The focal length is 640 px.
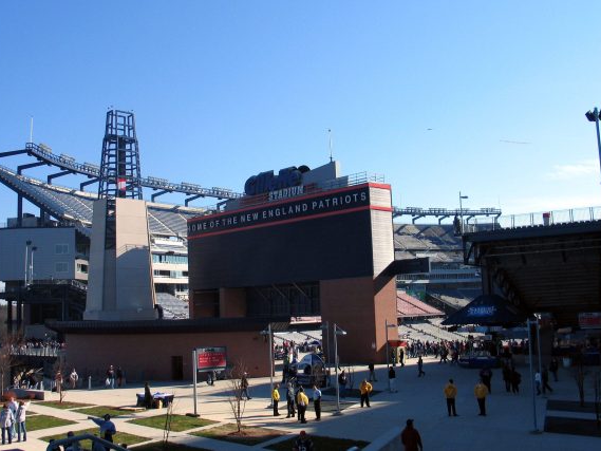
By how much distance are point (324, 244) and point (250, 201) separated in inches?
431

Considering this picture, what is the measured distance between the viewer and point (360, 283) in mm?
49629

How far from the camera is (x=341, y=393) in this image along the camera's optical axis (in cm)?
3117

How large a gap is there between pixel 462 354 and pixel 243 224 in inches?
884

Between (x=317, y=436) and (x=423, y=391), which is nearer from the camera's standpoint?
(x=317, y=436)

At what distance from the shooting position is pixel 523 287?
54.1 meters

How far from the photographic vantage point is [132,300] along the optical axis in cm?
5470

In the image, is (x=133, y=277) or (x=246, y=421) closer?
(x=246, y=421)

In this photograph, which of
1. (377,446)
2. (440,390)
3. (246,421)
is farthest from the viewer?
(440,390)

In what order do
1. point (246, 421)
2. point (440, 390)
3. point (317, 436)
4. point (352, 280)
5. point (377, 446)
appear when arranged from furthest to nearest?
1. point (352, 280)
2. point (440, 390)
3. point (246, 421)
4. point (317, 436)
5. point (377, 446)

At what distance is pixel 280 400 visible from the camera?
3106 cm

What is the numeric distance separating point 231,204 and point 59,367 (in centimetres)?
2402

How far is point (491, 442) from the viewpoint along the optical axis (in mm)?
19473

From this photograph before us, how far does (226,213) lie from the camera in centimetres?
6019

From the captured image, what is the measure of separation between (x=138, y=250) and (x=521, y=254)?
3131cm

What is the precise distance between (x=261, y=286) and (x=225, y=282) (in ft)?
11.3

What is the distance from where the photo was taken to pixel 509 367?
33087 mm

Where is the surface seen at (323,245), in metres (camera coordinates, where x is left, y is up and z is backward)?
(-1.89, -1.64, -52.23)

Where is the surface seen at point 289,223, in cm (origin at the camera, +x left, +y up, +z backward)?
(91, 18, -5468)

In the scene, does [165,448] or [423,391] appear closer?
[165,448]

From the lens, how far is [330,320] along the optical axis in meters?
51.6

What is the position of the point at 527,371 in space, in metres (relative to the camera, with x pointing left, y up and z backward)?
(-13.61, -8.74, -38.55)

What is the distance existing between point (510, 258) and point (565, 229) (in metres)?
6.90
